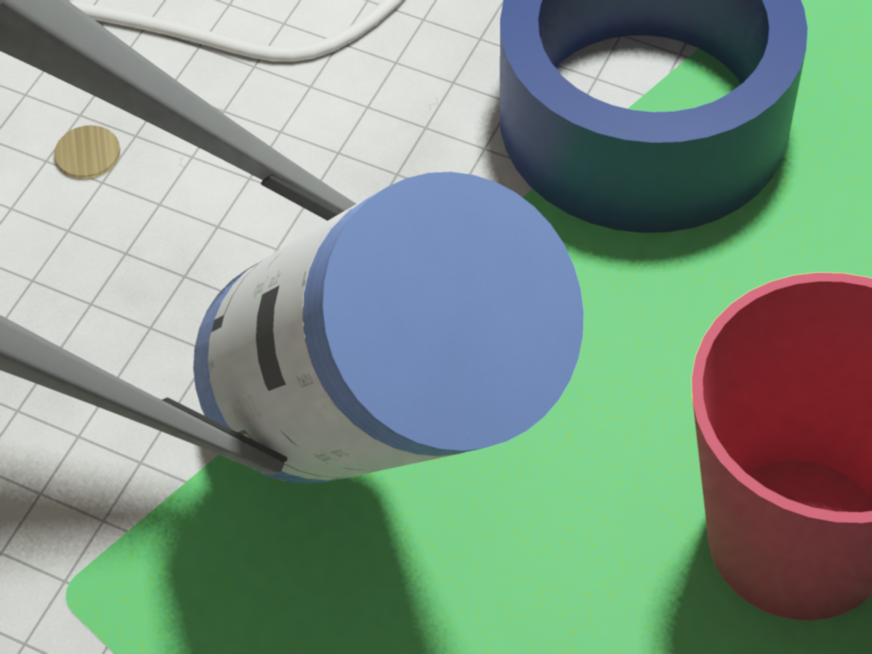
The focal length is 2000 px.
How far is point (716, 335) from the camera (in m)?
0.548
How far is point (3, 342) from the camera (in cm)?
49.8
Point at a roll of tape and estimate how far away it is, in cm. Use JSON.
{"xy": [648, 149], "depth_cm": 63.4}
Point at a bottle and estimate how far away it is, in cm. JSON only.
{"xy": [396, 331], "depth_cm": 46.0}
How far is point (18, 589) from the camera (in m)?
0.602
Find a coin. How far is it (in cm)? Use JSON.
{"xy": [87, 152], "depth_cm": 69.3}
